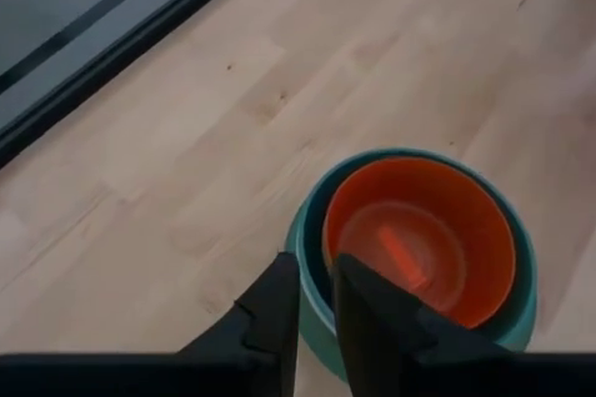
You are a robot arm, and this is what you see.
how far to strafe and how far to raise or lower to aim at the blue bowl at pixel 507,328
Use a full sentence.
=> Aligning the claw with the blue bowl at pixel 507,328 in the tool frame takes 4.8 inches right and 3.8 inches down.
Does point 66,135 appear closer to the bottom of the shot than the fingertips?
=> No.
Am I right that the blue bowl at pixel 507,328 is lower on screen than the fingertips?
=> Yes.
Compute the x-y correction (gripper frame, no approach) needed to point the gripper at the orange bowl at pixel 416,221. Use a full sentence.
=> The sideways and vertical offset from the gripper's axis to the orange bowl at pixel 416,221 is 3.5 inches right and 2.3 inches down.
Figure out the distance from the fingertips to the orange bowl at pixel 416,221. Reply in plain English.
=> Distance from the fingertips to the orange bowl at pixel 416,221: 8.1 inches.
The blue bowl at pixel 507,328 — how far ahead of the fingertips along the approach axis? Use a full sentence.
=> The approach-axis offset between the TCP and the blue bowl at pixel 507,328 is 4.0 inches.
